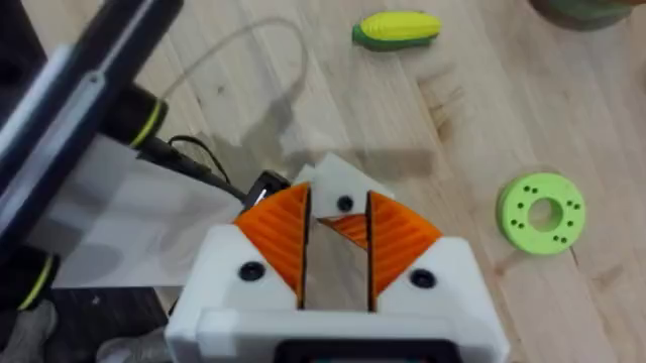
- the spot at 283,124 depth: 41.0 cm
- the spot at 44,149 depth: 10.9 cm
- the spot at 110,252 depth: 16.0 cm
